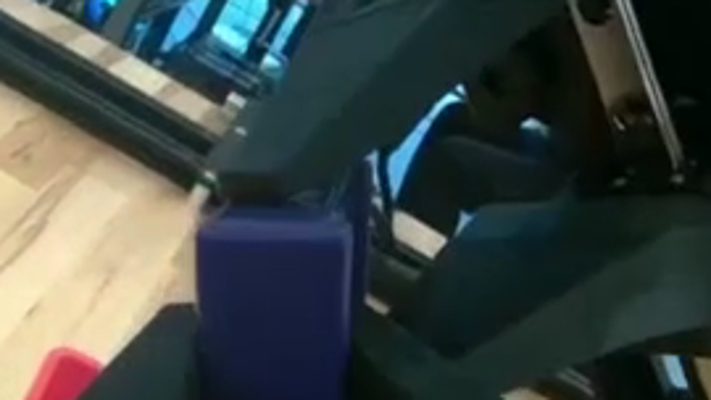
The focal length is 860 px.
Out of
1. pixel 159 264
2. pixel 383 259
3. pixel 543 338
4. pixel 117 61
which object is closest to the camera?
pixel 543 338

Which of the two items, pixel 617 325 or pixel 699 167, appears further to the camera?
pixel 699 167

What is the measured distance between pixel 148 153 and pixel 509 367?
1.604ft

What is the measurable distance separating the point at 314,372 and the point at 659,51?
99 mm

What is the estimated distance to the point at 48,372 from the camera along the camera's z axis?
0.279 m

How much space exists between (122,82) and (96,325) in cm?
28.0

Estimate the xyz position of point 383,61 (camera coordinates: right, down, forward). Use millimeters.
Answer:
(3, -19, 119)

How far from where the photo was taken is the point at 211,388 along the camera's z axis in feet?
0.296

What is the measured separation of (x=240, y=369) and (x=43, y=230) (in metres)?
0.397

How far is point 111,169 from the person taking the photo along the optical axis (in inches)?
21.87

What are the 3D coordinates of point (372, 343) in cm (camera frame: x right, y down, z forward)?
(0.1, 1.5, 9.3)

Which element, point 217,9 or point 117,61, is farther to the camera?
point 217,9

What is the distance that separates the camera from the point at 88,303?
42.0 centimetres

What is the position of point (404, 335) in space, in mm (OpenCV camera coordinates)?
(5, 15, 95)

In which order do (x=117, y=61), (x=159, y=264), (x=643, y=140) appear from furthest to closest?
(x=117, y=61)
(x=159, y=264)
(x=643, y=140)

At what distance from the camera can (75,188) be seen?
0.508 metres

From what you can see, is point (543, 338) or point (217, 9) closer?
point (543, 338)

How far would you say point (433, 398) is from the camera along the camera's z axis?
0.258ft

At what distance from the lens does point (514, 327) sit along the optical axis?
0.449ft

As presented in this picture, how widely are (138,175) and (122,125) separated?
42mm

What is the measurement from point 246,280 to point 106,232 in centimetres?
42.0

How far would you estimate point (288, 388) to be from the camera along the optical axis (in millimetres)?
91

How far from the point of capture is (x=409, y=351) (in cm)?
9.1
